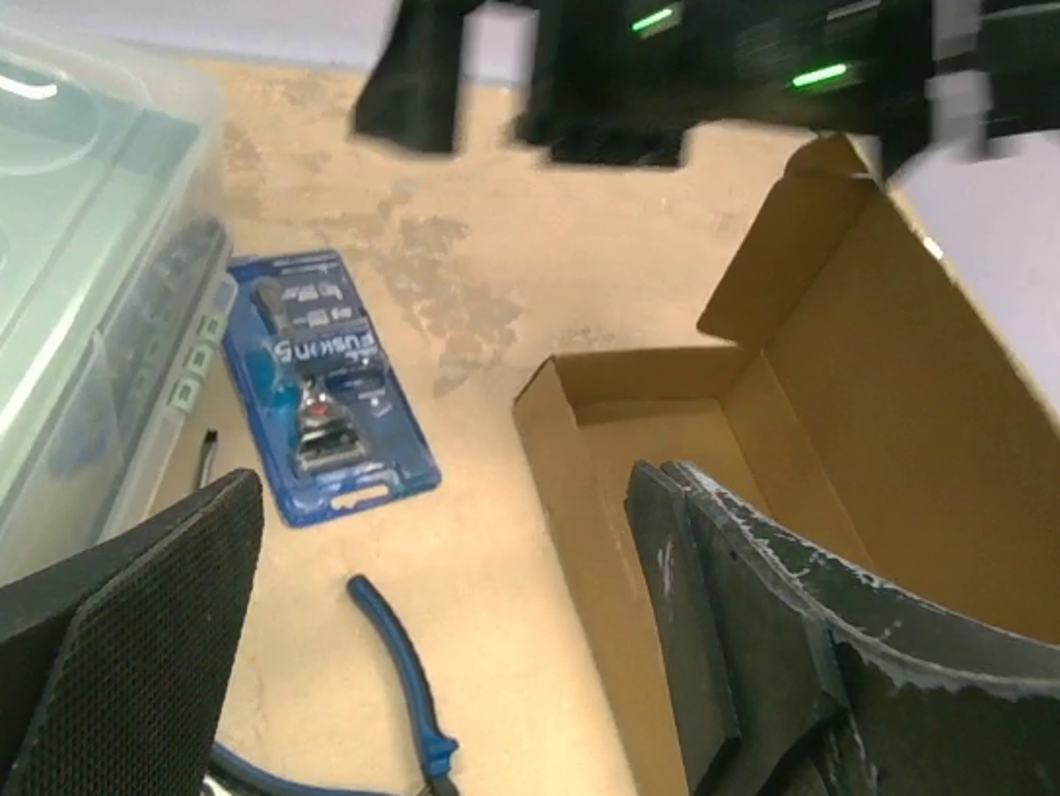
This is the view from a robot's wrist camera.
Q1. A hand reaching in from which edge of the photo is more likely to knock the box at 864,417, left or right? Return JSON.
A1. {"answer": "right"}

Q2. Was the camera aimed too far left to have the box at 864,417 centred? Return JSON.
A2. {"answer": "yes"}

